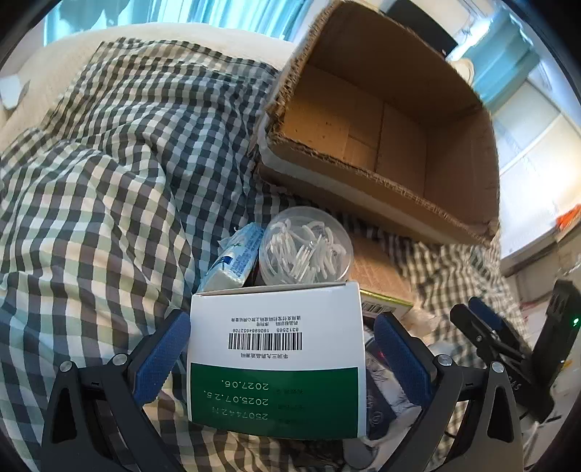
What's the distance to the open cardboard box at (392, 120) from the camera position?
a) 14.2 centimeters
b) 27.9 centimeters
b
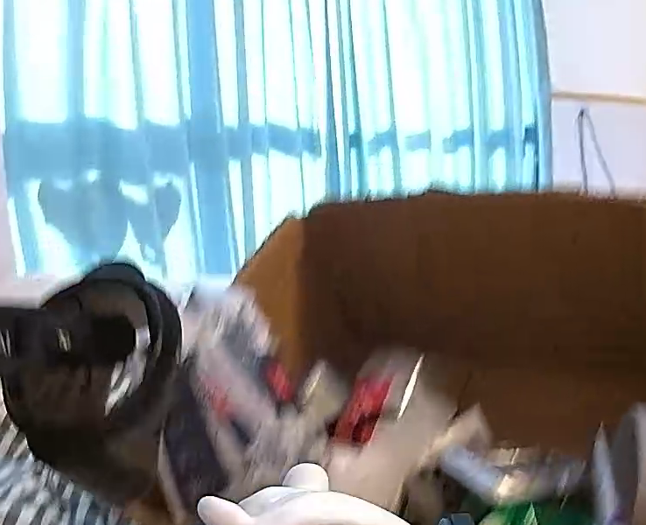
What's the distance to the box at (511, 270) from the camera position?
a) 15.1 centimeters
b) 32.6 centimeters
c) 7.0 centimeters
b
